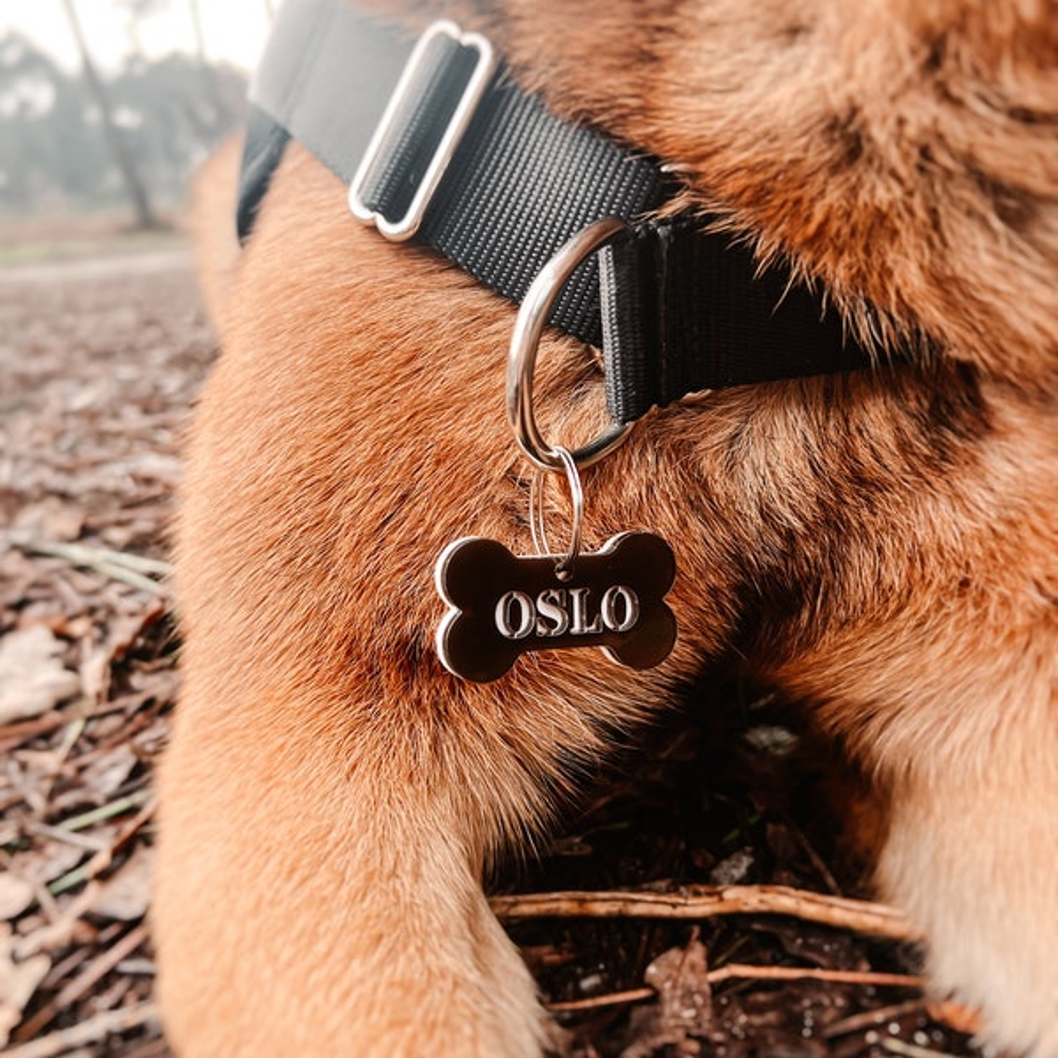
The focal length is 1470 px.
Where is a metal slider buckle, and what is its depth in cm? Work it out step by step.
Pixel: (397, 131)
Edges: (376, 226), (466, 34)
Apparent span = √((466 - 376)² + (226 - 34)²) = 212 px
Real span ≈ 3.9 cm
Distance from the camera = focal length · real span / apparent span = 1470 · 3.9 / 212 = 27.0 cm
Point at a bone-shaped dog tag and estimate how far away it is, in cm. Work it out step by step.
Pixel: (554, 603)
Edges: (448, 612), (663, 596)
Apparent span = √((663 - 448)² + (612 - 596)²) = 216 px
Real span ≈ 3.6 cm
Distance from the camera = focal length · real span / apparent span = 1470 · 3.6 / 216 = 24.5 cm
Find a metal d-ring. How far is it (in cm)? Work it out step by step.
Pixel: (531, 344)
Edges: (542, 468), (579, 231)
Apparent span = √((579 - 542)² + (468 - 231)²) = 240 px
Real span ≈ 4.0 cm
Distance from the camera = focal length · real span / apparent span = 1470 · 4.0 / 240 = 24.5 cm
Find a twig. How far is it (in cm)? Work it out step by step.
Pixel: (709, 907)
Edges: (491, 903), (917, 931)
Apparent span = √((917 - 491)² + (931 - 903)²) = 427 px
Real span ≈ 8.5 cm
Distance from the camera = focal length · real span / apparent span = 1470 · 8.5 / 427 = 29.3 cm
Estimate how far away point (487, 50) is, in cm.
26.2
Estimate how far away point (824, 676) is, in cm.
28.2
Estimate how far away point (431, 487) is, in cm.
26.2
